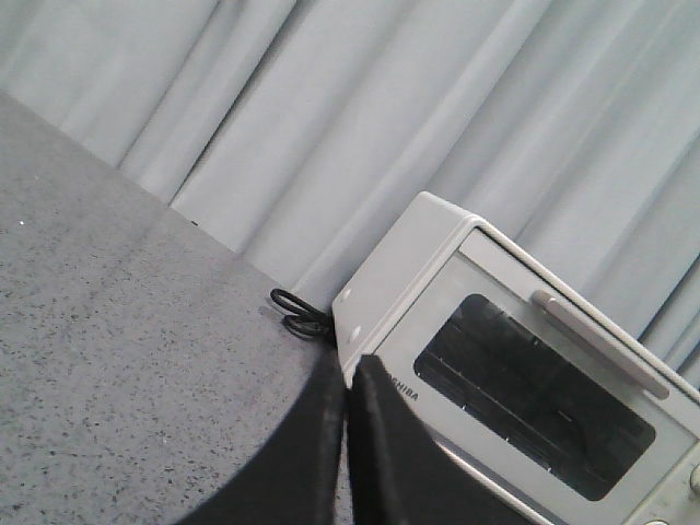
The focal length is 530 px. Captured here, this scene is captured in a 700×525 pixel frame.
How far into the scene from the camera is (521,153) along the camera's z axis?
27.27 inches

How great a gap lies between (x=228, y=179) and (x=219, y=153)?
34 millimetres

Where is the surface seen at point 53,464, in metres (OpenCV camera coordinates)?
(-0.127, 0.096, 0.230)

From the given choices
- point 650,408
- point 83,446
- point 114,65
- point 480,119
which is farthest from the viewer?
point 480,119

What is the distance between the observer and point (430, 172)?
0.688 m

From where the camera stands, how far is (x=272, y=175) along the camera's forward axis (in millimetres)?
680

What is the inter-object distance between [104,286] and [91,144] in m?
0.335

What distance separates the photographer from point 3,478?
0.209 meters

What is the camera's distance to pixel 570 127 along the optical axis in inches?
27.56

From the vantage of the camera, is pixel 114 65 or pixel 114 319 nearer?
pixel 114 319

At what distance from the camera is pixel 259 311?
559 millimetres

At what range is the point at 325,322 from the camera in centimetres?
61.9

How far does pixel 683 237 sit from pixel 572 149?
0.669ft

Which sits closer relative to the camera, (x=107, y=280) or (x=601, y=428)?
(x=107, y=280)

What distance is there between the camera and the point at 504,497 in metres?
0.460

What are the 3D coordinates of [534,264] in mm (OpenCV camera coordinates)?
(150, 21, 442)

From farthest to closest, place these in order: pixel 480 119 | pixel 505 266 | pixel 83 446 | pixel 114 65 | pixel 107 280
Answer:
pixel 480 119 → pixel 114 65 → pixel 505 266 → pixel 107 280 → pixel 83 446

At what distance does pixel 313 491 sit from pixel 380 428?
18 millimetres

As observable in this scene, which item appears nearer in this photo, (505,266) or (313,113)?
(505,266)

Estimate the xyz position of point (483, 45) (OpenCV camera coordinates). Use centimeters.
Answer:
(16.3, -23.6, 66.1)

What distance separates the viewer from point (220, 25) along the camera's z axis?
0.658 meters

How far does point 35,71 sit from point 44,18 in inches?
2.49

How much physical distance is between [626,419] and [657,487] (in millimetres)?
78
